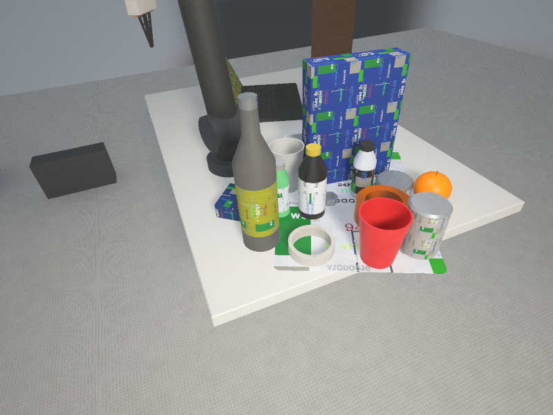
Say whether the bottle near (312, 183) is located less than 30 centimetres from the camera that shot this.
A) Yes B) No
B
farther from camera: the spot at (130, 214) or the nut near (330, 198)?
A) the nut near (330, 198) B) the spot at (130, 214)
B
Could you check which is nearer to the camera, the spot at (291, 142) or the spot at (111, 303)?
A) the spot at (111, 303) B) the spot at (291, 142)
B
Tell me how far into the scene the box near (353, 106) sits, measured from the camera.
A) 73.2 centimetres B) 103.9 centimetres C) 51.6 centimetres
A
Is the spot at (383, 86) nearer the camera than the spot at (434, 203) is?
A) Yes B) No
B
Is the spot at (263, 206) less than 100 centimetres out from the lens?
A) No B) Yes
B
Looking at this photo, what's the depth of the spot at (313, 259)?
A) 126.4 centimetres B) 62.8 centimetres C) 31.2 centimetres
B
